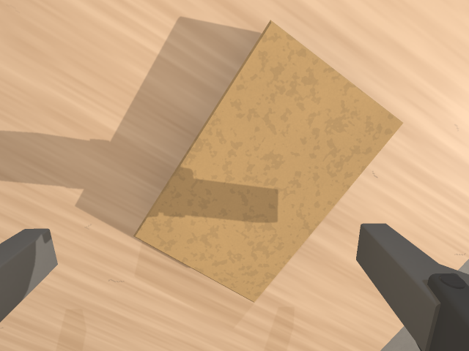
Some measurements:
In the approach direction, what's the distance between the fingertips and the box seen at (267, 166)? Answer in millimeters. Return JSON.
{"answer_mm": 22}
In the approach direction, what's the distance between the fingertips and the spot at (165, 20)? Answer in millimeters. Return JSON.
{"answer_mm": 45}
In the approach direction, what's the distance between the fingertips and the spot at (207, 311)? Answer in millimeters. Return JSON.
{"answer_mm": 44}
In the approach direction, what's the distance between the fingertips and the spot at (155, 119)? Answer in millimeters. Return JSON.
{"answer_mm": 45}
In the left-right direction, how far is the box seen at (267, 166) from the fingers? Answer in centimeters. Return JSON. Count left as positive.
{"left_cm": -2.3}
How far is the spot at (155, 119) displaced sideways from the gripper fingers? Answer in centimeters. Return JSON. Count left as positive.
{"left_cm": 2.6}
